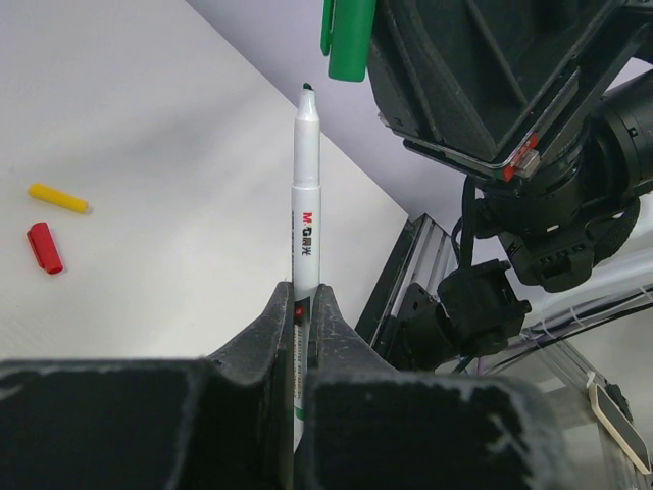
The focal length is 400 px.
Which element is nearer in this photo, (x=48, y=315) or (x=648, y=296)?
(x=48, y=315)

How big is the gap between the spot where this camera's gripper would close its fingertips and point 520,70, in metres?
0.11

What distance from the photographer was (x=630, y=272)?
1.200 feet

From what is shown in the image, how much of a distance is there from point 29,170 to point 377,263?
1.328ft

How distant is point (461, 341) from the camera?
412 mm

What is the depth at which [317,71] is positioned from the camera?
2.129 ft

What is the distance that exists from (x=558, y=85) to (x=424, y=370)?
1.252ft

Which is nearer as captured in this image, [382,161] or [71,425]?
[71,425]

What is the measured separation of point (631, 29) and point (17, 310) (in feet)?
1.25

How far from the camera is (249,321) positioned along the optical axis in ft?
1.26

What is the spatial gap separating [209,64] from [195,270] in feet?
1.16

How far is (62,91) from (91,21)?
14.2 cm

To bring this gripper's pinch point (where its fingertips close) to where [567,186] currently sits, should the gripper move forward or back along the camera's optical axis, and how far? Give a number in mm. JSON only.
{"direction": "forward", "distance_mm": 64}

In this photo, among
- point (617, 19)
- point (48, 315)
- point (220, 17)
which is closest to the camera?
point (617, 19)

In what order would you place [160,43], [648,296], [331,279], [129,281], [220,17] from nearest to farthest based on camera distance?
[129,281], [331,279], [160,43], [648,296], [220,17]

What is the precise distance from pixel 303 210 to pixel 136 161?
0.34 m

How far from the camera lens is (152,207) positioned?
0.39 meters

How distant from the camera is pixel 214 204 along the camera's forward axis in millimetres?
439

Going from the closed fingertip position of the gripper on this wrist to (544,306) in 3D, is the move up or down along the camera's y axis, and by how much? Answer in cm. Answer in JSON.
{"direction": "down", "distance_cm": 3.7}

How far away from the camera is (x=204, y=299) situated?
368 millimetres

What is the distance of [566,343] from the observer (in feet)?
2.43

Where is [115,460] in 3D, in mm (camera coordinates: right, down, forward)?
(-18, 18, 34)

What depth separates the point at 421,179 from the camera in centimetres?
67.8

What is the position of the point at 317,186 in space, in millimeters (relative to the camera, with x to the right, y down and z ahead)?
(-2, -20, 129)

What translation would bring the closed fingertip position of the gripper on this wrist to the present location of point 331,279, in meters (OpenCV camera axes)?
(0.006, 0.019, 0.338)

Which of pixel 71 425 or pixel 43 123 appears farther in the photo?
pixel 43 123

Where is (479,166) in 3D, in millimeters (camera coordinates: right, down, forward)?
(60, -32, 156)
